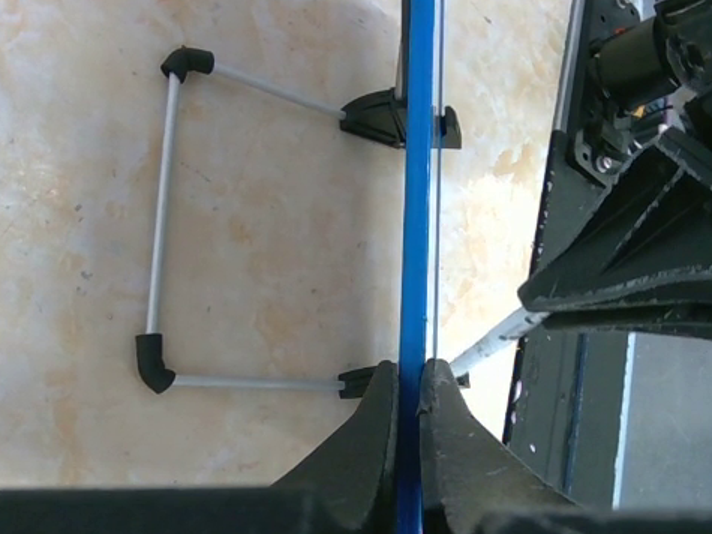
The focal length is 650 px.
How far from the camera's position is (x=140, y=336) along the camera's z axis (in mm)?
281

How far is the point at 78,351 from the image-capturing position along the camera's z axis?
269 millimetres

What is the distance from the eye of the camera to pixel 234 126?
32.9 centimetres

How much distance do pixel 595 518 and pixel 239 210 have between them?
0.301 m

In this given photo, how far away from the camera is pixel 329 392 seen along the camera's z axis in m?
0.335

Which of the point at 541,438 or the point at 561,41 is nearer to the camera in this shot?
the point at 541,438

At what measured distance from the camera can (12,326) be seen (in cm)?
25.7

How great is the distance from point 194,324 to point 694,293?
0.208m

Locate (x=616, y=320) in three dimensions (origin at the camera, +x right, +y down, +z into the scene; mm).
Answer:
(99, 20, 237)

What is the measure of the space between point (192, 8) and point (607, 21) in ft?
1.249

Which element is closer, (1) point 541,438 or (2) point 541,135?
(1) point 541,438

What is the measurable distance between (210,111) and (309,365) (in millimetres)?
133

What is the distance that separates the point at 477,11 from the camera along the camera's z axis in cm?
46.2

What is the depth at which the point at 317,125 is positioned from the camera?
14.14 inches

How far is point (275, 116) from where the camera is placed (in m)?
0.344

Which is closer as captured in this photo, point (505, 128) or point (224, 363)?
point (224, 363)

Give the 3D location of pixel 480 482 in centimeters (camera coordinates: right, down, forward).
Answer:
(1.6, 2.7, 8.0)

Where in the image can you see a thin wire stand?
(161,218)
